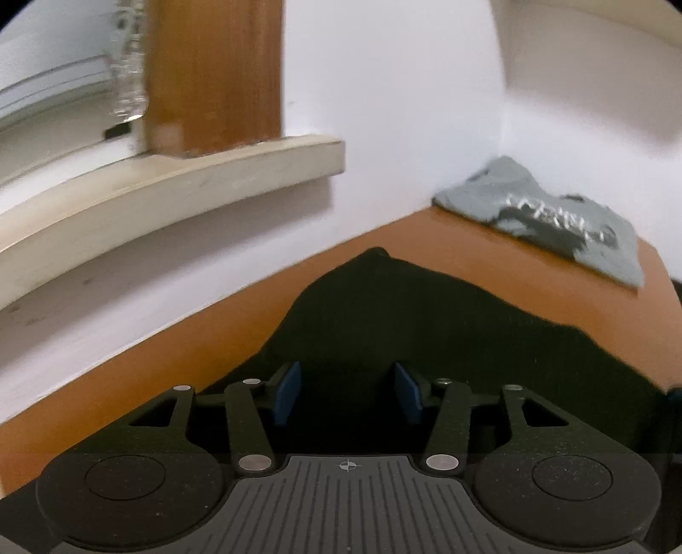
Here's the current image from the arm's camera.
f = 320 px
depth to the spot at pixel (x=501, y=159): 548 mm
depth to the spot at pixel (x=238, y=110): 161 mm
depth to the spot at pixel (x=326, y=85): 215 mm
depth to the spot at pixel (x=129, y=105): 147 mm
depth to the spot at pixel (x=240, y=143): 173 mm
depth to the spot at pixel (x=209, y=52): 127 mm
